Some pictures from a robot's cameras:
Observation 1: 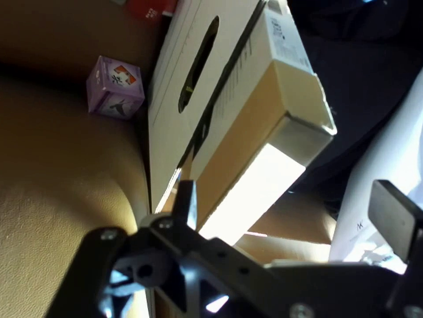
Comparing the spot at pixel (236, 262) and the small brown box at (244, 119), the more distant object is the small brown box at (244, 119).
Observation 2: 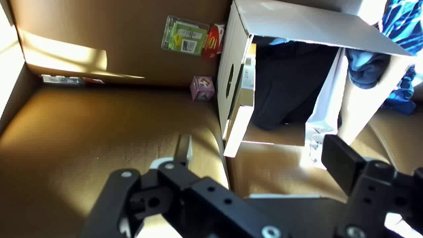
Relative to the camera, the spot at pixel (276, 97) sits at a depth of 0.651 m.
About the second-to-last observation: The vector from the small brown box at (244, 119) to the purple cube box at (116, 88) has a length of 0.310 m.
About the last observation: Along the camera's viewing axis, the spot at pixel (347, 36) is 0.573 m out.
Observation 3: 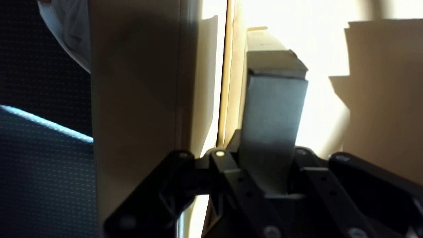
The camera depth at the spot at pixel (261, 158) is 0.121 m.
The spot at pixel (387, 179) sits 0.105 m from the camera.
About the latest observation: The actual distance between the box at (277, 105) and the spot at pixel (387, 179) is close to 0.056 m.
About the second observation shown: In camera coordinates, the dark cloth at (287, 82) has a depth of 0.631 m.
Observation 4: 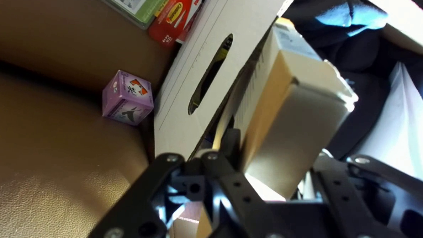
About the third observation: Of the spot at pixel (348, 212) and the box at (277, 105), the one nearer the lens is the spot at pixel (348, 212).
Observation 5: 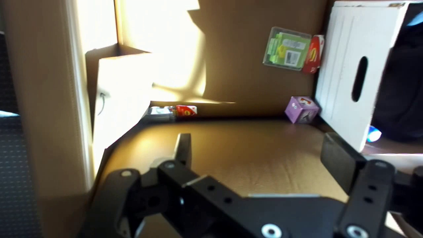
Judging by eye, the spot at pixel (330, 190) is 0.478 m from the camera.
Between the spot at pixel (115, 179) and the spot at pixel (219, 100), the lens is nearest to the spot at pixel (115, 179).
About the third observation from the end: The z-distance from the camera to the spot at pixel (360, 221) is 0.072 m.
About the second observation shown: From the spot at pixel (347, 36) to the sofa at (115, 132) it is 0.638 m.
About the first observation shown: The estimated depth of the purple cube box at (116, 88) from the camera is 0.452 m.
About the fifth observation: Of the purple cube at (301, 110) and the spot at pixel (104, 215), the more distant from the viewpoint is the purple cube at (301, 110).
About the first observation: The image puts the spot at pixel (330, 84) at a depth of 0.356 m.
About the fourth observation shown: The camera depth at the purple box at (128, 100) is 0.410 m.
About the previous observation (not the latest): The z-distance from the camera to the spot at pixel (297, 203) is 0.096 m.
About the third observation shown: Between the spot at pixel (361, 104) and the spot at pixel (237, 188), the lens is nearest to the spot at pixel (237, 188).
